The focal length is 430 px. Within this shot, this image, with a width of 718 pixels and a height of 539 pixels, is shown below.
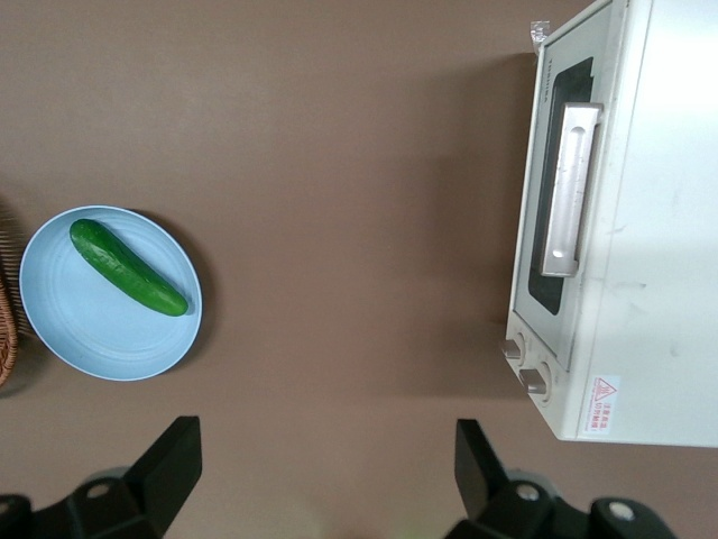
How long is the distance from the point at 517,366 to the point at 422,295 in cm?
14.4

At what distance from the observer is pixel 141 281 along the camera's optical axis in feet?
1.688

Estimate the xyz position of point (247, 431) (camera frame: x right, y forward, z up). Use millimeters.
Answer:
(-164, 606, -227)

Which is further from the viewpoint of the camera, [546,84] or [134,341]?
[134,341]

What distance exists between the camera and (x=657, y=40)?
293 mm

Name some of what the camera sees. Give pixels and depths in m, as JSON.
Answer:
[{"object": "plate", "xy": [68, 327], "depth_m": 0.557}, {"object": "handle", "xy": [564, 188], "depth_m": 0.338}, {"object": "cucumber", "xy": [127, 265], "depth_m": 0.511}]

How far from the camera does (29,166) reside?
1.713ft

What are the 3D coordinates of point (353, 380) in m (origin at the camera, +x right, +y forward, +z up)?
(-0.014, 0.586, -0.149)

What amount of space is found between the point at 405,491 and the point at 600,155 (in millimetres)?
524

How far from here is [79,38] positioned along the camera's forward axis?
0.490 meters

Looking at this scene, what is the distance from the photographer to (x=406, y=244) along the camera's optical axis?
540 mm

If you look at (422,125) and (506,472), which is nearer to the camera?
(506,472)

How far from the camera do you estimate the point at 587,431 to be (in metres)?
0.365

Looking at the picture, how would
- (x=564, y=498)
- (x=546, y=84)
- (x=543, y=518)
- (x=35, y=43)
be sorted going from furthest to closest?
(x=564, y=498)
(x=35, y=43)
(x=546, y=84)
(x=543, y=518)

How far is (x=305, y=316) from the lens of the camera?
564 millimetres

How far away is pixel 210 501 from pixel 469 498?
0.641m

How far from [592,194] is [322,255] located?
1.038 ft

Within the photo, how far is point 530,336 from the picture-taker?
0.457 m
